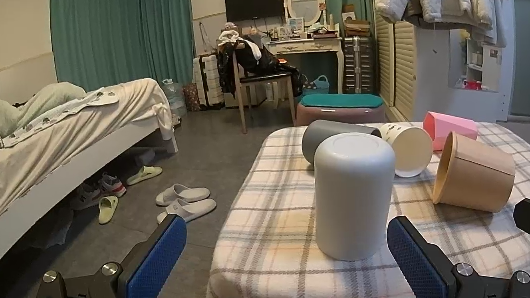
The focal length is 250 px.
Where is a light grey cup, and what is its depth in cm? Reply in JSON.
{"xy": [353, 195], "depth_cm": 17.8}
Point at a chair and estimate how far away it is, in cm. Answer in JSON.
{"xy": [255, 82], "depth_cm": 184.1}
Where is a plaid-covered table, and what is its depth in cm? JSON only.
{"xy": [279, 269], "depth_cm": 20.4}
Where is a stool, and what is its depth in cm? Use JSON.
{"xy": [339, 108], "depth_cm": 82.3}
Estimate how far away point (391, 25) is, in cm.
171.1
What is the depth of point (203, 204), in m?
1.101
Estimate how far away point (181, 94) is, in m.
2.716
